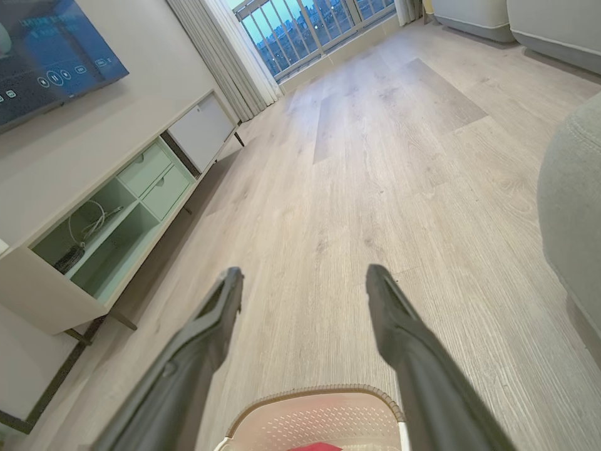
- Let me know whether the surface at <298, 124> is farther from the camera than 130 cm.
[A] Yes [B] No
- [A] Yes
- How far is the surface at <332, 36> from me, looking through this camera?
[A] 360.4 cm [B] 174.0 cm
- [A] 360.4 cm
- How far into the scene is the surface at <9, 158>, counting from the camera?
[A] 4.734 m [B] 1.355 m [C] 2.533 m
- [B] 1.355 m
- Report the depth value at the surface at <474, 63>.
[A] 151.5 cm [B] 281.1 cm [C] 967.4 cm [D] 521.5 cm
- [A] 151.5 cm
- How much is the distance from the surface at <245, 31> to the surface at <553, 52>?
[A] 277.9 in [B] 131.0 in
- [B] 131.0 in
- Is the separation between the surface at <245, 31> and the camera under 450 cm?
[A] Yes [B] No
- [A] Yes
